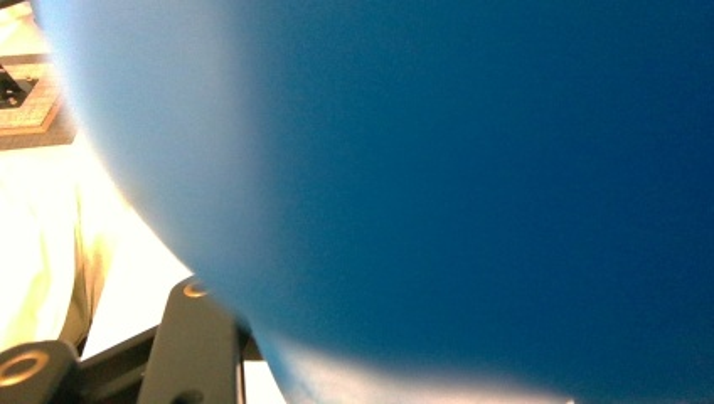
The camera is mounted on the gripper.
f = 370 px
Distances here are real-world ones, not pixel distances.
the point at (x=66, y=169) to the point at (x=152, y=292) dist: 26 centimeters
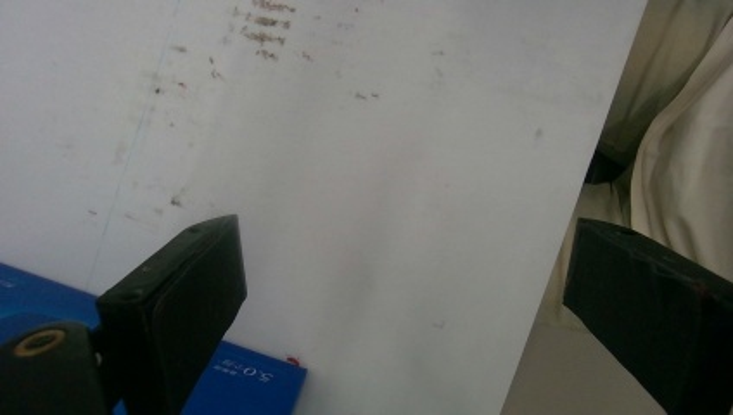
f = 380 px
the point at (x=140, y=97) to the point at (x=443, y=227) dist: 22 centimeters
